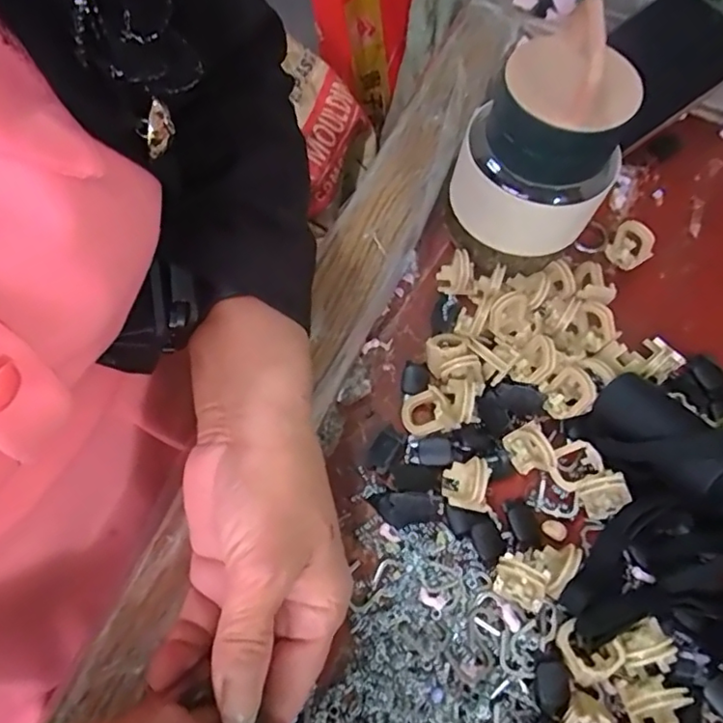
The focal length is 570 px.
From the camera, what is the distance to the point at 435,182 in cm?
34.6

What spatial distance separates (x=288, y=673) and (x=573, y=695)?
4.79 inches

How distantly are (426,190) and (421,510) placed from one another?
0.607ft

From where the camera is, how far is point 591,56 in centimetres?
23.8

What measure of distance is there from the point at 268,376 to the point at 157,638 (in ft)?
0.387

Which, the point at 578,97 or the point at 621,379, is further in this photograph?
the point at 621,379

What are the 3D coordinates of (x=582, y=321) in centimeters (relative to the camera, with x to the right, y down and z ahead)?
(12.1, -2.2, 31.7)

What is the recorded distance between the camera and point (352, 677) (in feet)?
0.803

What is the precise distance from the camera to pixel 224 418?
0.742 feet

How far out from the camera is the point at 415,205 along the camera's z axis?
337 millimetres

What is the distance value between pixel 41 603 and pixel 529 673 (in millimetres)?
219

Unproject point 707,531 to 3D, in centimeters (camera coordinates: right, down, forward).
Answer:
(15.7, 7.7, 26.7)

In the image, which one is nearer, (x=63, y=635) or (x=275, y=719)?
(x=275, y=719)

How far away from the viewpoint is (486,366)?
30.1 cm

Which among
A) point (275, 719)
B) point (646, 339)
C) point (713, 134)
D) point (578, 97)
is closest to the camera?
point (275, 719)

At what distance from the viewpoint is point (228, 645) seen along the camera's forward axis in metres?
0.196

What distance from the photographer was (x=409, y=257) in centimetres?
32.8

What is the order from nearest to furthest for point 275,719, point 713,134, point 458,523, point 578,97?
point 275,719 → point 578,97 → point 458,523 → point 713,134

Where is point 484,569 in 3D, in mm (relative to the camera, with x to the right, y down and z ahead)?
(55, 94, 265)

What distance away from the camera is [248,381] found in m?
0.224

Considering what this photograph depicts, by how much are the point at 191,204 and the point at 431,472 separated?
0.166 metres

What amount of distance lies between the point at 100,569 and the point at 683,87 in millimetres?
531
